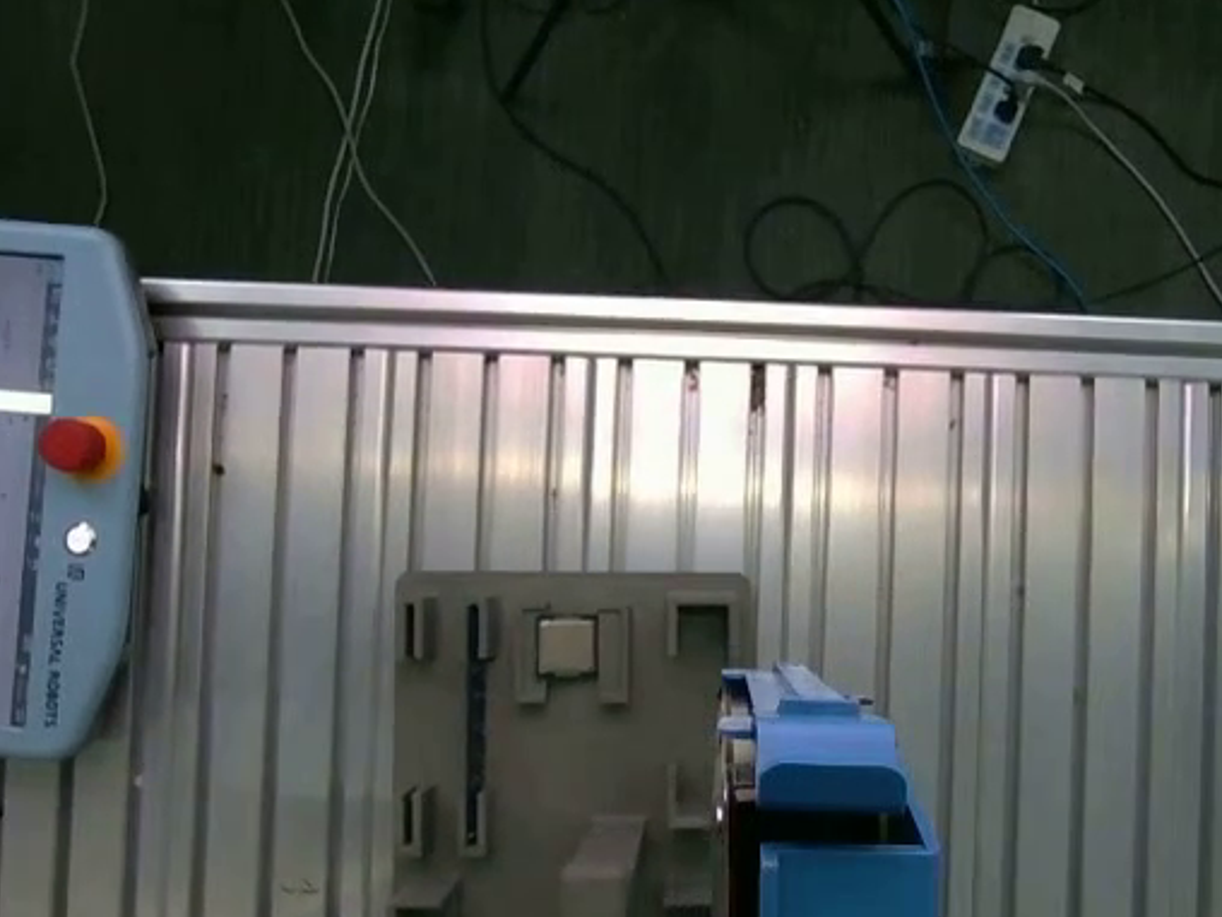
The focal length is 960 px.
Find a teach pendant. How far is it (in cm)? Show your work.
Pixel: (32, 475)
Opposite edges: (63, 227), (63, 756)
Size in the image = 756 − 227 = 529 px
Physical size ≈ 29.2 cm
Distance from the camera = focal length × physical size ÷ size in the image = 960 × 29.2 ÷ 529 = 53.0 cm
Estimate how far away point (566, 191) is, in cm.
140.3
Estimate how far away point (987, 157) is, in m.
1.406
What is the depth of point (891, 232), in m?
1.412
